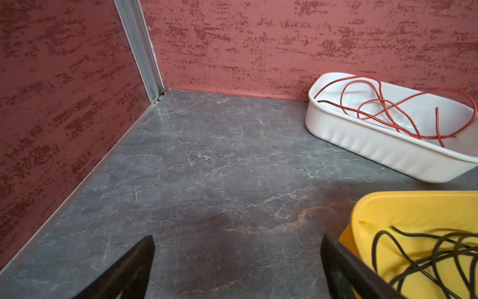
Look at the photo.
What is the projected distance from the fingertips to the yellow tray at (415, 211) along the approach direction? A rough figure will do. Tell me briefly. 70 millimeters forward.
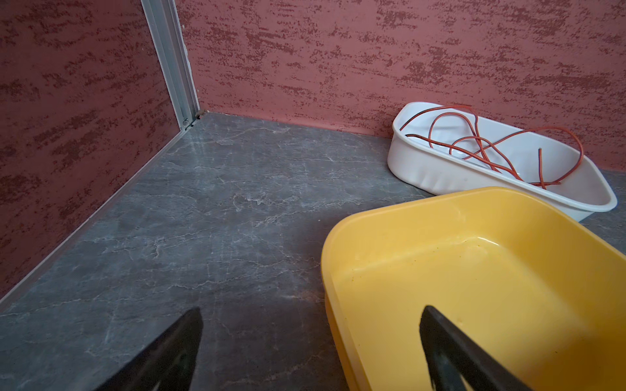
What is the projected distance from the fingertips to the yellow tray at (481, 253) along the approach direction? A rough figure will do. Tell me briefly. 123 millimeters forward.
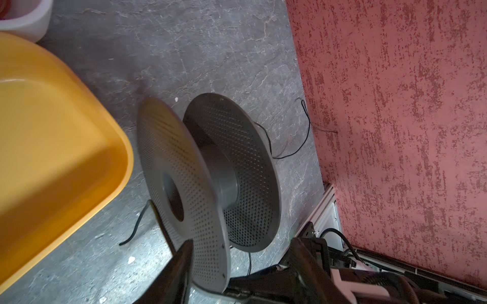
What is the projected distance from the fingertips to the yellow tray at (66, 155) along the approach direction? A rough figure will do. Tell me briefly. 122 millimeters forward.
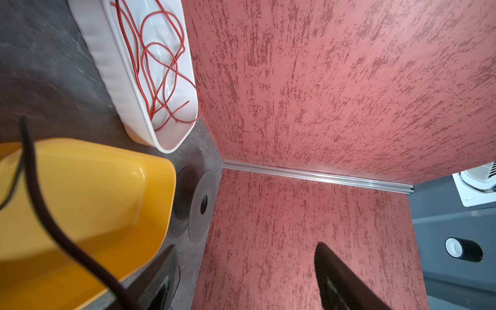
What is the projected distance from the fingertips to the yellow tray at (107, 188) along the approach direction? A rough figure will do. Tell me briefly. 159 millimeters forward.
